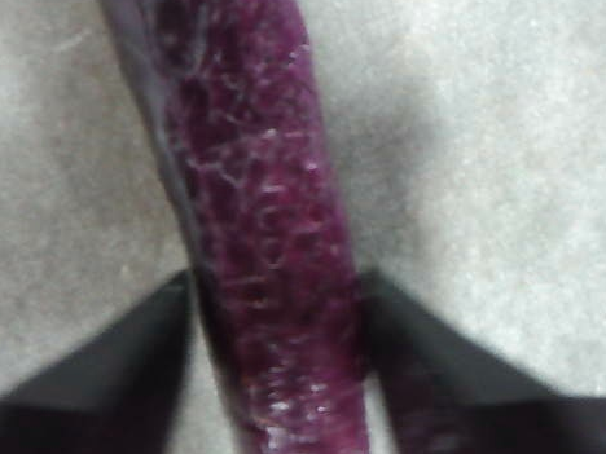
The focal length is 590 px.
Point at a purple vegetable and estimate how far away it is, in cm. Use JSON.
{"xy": [244, 208], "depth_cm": 11.1}
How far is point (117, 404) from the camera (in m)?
0.09
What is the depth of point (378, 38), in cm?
16.3
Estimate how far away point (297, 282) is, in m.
0.11
